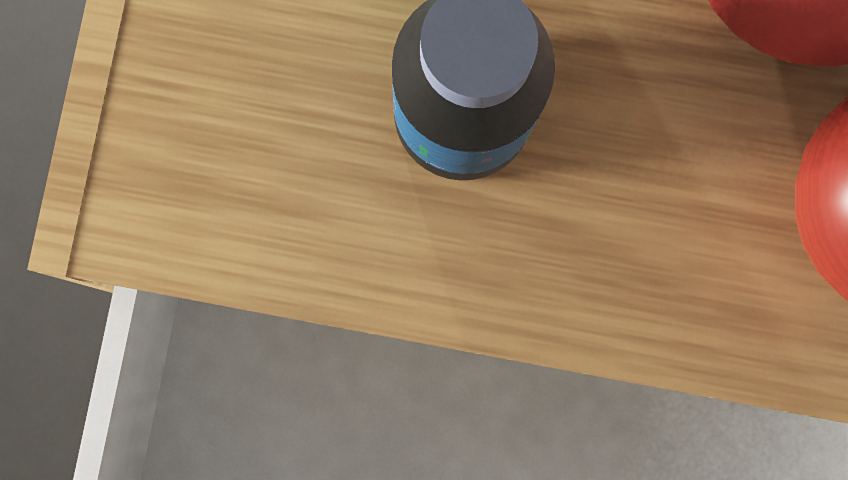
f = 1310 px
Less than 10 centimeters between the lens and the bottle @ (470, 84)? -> no
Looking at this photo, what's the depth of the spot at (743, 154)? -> 42.4 centimeters
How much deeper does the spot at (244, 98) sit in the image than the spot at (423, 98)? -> 7.3 centimeters
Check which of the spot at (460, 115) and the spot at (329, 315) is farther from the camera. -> the spot at (329, 315)
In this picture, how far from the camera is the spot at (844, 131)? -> 37.3 centimeters
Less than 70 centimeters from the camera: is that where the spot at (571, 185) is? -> yes
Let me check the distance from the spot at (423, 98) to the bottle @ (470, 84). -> 2.3 centimeters
